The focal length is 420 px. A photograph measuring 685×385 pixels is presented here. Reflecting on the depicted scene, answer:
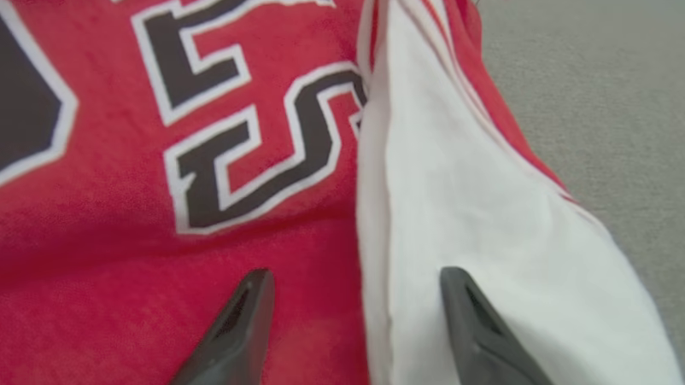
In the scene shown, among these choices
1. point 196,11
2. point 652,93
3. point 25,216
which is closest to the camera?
point 25,216

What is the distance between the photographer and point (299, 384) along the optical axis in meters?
0.097

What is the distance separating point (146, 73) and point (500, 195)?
0.099 m

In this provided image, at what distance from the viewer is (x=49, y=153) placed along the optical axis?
9.3 centimetres

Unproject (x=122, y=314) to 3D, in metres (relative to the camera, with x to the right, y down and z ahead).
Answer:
(-0.052, 0.029, 0.098)

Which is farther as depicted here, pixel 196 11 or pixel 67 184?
pixel 196 11

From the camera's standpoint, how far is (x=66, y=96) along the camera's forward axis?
0.321 ft

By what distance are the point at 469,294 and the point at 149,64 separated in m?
0.093

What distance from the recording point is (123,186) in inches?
3.83

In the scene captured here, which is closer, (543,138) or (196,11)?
(196,11)

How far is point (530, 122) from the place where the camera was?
0.197 m

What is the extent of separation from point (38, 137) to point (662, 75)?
13.72 inches

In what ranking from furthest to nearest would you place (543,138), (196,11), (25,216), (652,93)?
(652,93), (543,138), (196,11), (25,216)

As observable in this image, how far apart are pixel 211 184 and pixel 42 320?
0.048 meters

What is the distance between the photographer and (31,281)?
96 millimetres

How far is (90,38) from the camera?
103mm

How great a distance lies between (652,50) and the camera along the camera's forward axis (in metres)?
0.305

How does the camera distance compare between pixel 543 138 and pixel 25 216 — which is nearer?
pixel 25 216

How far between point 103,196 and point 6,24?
0.136 ft

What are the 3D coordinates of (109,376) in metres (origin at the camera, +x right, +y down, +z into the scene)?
(-0.051, 0.040, 0.089)

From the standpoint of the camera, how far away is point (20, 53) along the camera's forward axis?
96 millimetres

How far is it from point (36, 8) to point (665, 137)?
28.4 centimetres

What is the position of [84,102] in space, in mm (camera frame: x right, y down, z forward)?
(-57, -20, 99)
